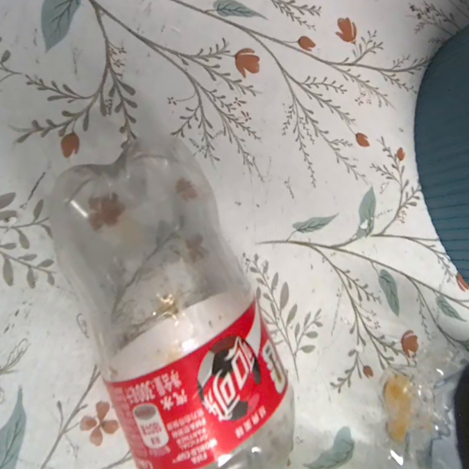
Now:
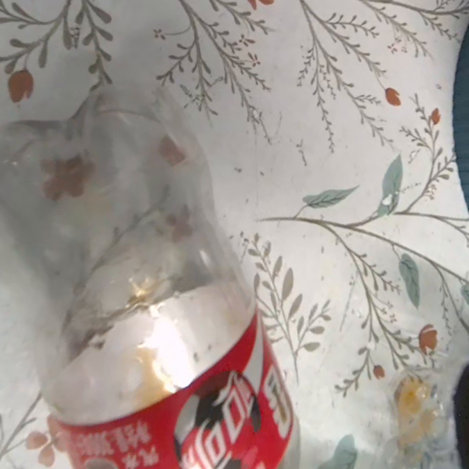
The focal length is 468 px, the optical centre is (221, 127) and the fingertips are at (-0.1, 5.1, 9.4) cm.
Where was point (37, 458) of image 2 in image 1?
[89, 439]
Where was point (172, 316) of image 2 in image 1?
[191, 320]
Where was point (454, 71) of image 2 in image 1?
[413, 116]
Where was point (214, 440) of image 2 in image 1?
[226, 386]
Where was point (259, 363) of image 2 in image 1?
[257, 336]
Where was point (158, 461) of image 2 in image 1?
[187, 400]
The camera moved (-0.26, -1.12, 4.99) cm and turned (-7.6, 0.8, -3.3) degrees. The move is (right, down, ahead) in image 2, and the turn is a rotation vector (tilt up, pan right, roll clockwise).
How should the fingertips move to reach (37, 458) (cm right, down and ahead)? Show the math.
Match in image 1: (89, 439)
Lens distortion: small
Corrected for the turn = (89, 439) rotated by (7.6, -0.8, 3.3) degrees = (77, 350)
Parallax in y = 350 - 458 = -108 px
Pixels from centre = 350 - 127 = 223 px
Depth = (focal length * move down - pixels from centre * move ahead) / parallax = (468 * (-1.12) - 223 * 4.99) / (-108) = (-524.16 - 1112.77) / (-108) = -1636.93 / (-108) = 15.2 cm
Right of the camera ~ -5.9 cm
Down from the camera ~ 10.1 cm
Offset = (right, down, depth) - fingertips = (-5.9, 10.1, 15.2) - (-0.1, 5.1, 9.4) = (-5.8, 5.0, 5.8) cm
Between the fingers? no
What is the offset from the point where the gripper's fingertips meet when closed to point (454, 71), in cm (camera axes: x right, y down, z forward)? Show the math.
Match in image 1: (413, 116)
Lens distortion: small
Corrected for the turn = (413, 116) rotated by (7.6, -0.8, 3.3) degrees = (409, 65)
Parallax in x = 409 - 454 = -45 px
Pixels from centre = 409 - 221 = 188 px
Depth = (focal length * move right - pixels from centre * move ahead) / parallax = (468 * (-0.26) - 188 * 4.99) / (-45) = (-121.68 - 938.12) / (-45) = -1059.8 / (-45) = 23.6 cm
Right of the camera = (x - centre x) * depth / focal length = (454 - 221) * 23.6 / 468 = 11.7 cm
Down from the camera = (y - centre y) * depth / focal length = (71 - 127) * 23.6 / 468 = -2.8 cm
Offset = (right, down, depth) - fingertips = (11.7, -2.8, 23.6) - (-0.1, 5.1, 9.4) = (11.8, -7.9, 14.2) cm
Between the fingers? no
